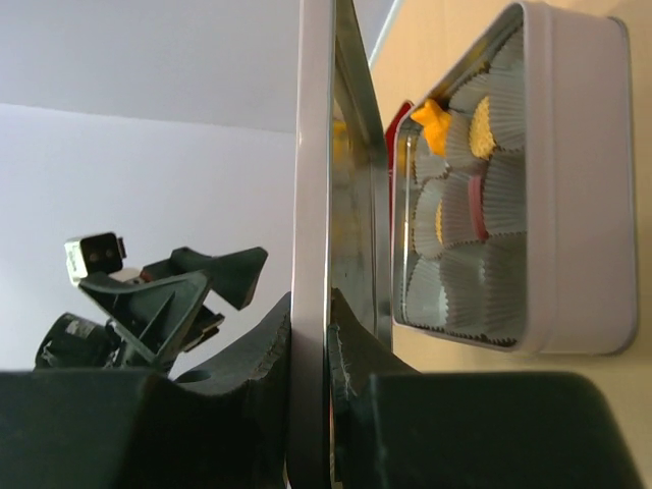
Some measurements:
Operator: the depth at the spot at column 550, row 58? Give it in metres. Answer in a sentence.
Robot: The camera is 0.194 m from the spot at column 550, row 58.
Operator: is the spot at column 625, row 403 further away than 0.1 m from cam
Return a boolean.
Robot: true
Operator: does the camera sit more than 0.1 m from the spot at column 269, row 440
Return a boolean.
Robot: false
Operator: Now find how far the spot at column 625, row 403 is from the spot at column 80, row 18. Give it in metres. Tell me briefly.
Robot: roughly 0.815 m
